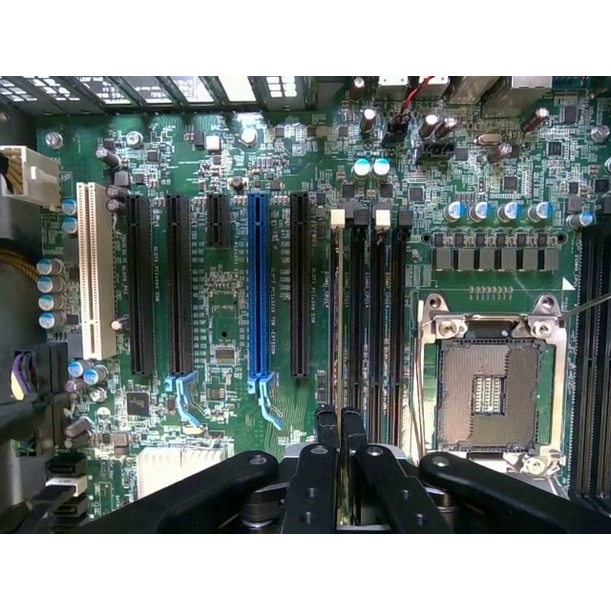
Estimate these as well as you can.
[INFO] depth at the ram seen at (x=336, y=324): 0.19 meters
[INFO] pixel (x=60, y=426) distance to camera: 0.19 meters
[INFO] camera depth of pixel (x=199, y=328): 0.19 meters
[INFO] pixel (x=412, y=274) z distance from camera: 0.19 meters
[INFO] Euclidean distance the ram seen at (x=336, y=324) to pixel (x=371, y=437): 0.06 meters
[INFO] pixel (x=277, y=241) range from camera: 0.19 meters
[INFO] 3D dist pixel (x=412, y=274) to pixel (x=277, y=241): 0.07 meters
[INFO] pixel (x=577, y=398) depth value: 0.19 meters
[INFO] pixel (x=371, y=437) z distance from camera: 0.19 meters
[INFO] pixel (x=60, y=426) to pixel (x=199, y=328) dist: 0.09 meters
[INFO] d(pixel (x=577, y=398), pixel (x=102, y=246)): 0.25 meters
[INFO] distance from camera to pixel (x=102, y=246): 0.18 meters
